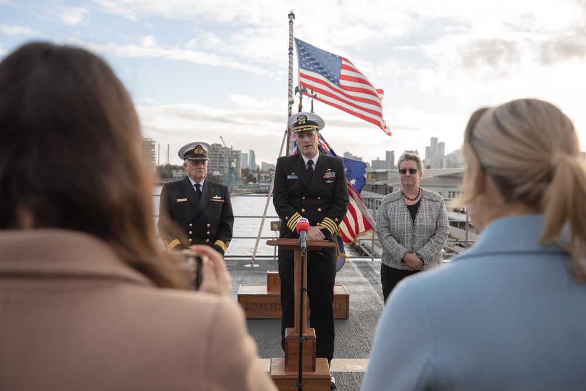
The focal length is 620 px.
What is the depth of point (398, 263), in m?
4.580
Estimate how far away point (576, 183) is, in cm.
215.9
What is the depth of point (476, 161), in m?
2.266
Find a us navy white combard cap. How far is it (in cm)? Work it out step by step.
Location: (305, 122)
Endpoints: (287, 122), (324, 122)
Size in the image = 324 - 287 = 37 px
Actual size ~ 29.1 cm
Distance from the camera = focal length * actual size / size in the image = 620 * 29.1 / 37 = 487.6 cm
